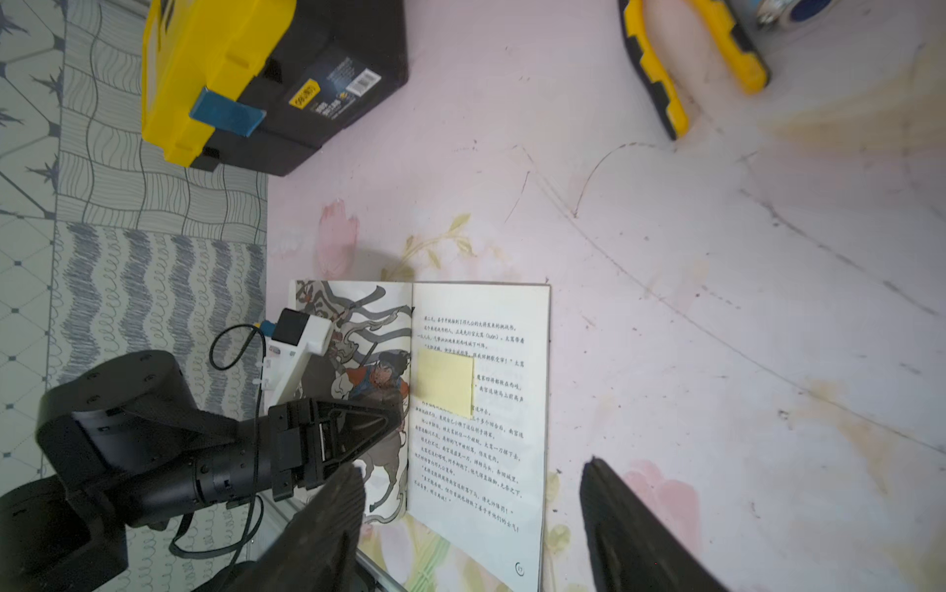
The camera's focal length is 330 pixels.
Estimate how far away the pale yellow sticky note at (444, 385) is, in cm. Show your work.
Actual size ~ 5.4 cm
Edges: (440, 408), (451, 353)
Size in pixels = sqrt((451 - 440)**2 + (408 - 353)**2) = 56 px
Depth = focal length * actual size / size in pixels = 330 * 5.4 / 56 = 31.8 cm
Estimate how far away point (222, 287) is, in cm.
61.6
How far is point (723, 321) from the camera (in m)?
0.192
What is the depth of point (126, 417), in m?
0.219
